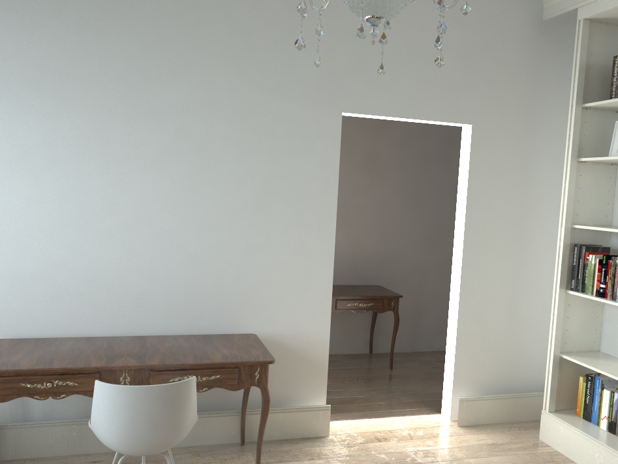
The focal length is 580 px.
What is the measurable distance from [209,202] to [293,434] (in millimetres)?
1496

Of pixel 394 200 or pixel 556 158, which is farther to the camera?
pixel 394 200

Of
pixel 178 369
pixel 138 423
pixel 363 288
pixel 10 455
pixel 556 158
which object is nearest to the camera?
pixel 138 423

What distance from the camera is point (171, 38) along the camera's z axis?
3228mm

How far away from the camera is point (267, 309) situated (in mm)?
3513

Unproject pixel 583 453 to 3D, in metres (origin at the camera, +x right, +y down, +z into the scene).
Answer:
(1.59, 1.28, 3.33)

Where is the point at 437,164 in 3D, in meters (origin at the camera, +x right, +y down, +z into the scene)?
(1.23, -0.64, 5.54)

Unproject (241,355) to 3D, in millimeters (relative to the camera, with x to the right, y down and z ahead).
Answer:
(-346, 629, 2947)

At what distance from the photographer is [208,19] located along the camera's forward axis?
10.7 feet

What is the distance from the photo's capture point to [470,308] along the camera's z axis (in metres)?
3.91

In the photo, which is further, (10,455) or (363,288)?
(363,288)

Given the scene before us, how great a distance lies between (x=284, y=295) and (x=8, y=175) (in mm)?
1653

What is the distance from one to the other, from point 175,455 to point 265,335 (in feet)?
2.74

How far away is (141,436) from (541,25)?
3491mm

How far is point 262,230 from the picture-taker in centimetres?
346

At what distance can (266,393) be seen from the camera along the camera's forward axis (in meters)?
2.90

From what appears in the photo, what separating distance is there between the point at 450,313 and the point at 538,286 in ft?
2.16

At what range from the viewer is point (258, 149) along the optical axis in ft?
11.2

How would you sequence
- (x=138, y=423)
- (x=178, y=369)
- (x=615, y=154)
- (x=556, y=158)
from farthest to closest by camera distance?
1. (x=556, y=158)
2. (x=615, y=154)
3. (x=178, y=369)
4. (x=138, y=423)

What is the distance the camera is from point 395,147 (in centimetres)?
540

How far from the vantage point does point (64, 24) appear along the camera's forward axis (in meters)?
3.07

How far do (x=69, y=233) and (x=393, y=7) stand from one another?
2333mm

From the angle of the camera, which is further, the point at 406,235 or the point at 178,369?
the point at 406,235
